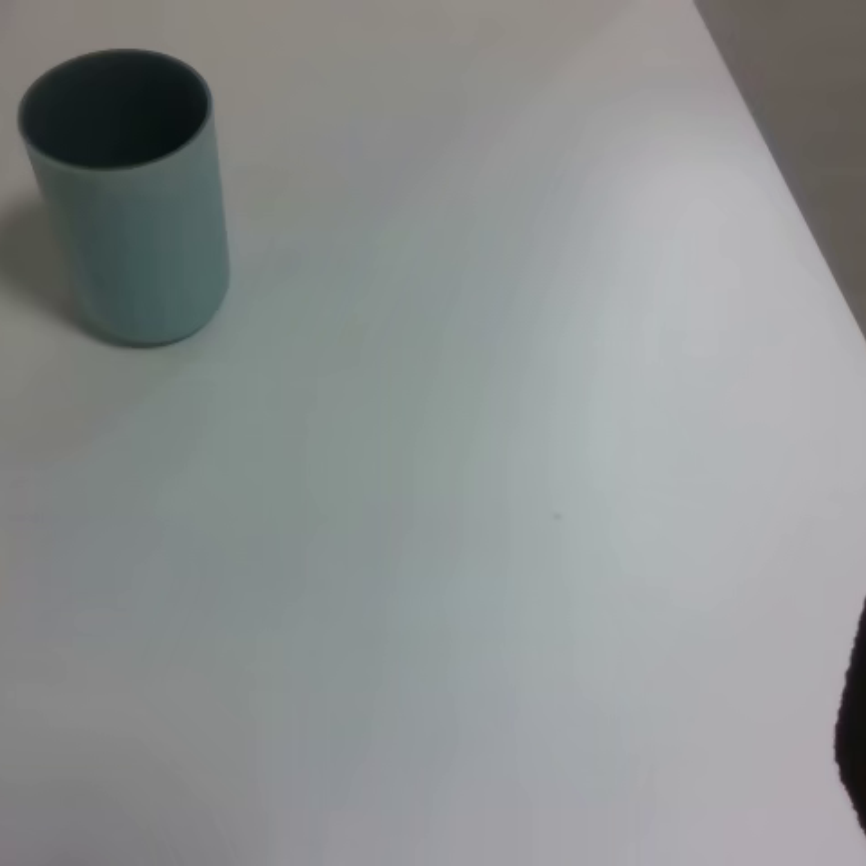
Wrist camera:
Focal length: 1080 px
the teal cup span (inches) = 4
